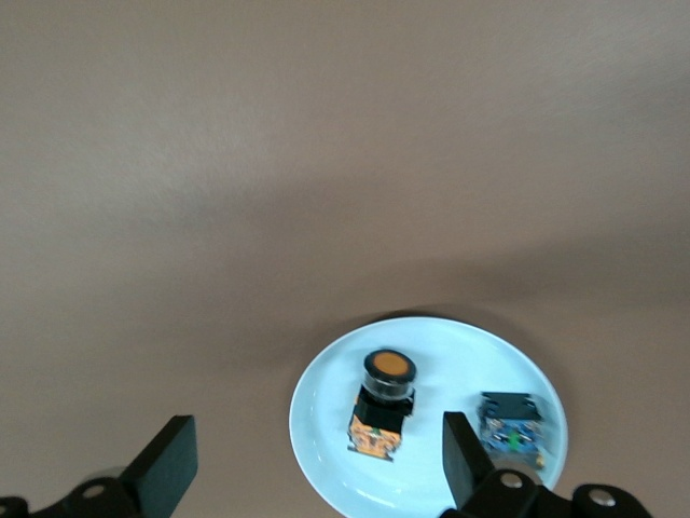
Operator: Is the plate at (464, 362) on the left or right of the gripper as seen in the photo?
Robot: Right
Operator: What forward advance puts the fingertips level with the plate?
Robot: 114 mm
